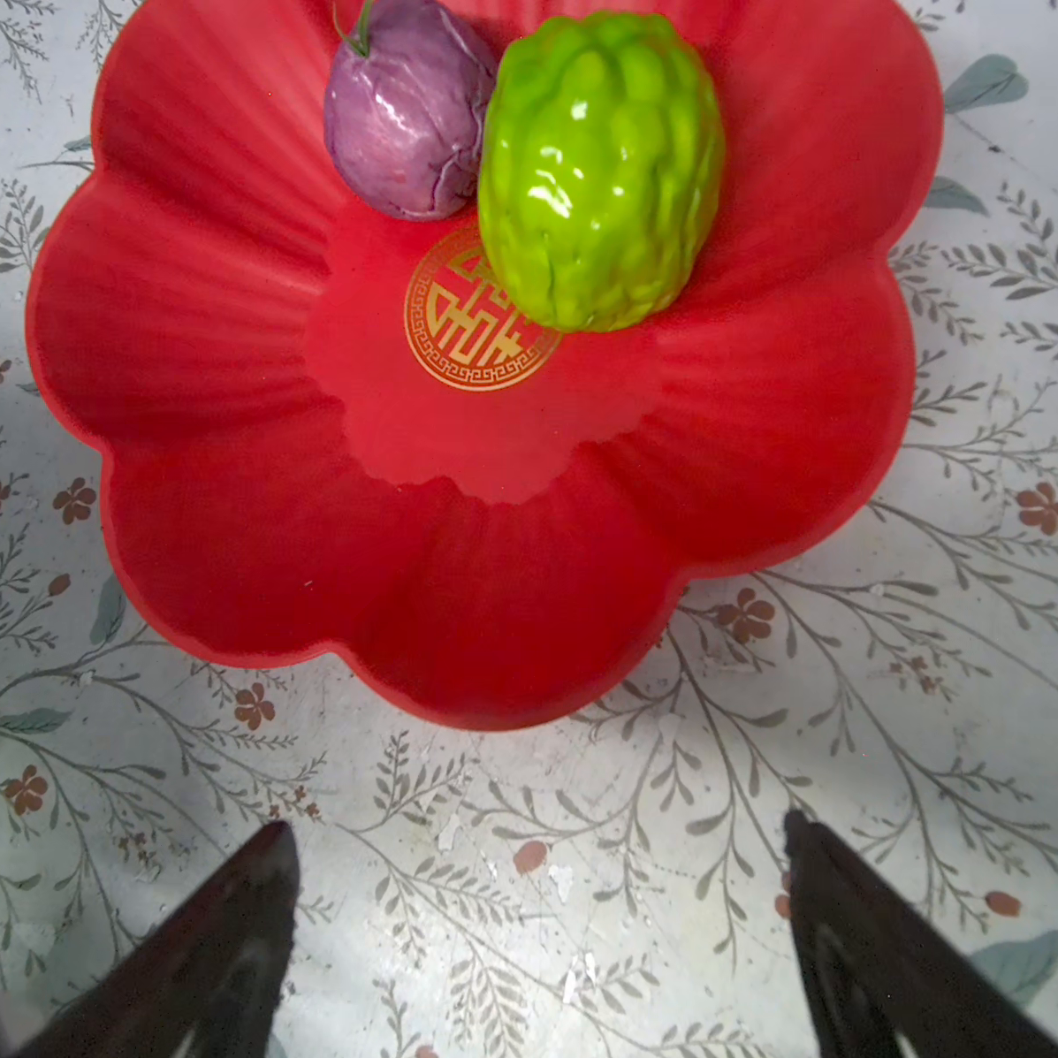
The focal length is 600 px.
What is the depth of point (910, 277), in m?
0.191
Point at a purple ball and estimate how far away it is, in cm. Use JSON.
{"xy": [409, 94], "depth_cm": 17.1}
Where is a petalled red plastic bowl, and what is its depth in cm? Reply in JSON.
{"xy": [474, 539], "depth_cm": 19.1}
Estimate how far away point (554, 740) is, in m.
0.184
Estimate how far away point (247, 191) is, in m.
0.211
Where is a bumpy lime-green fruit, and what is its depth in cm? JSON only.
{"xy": [604, 134], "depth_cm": 13.7}
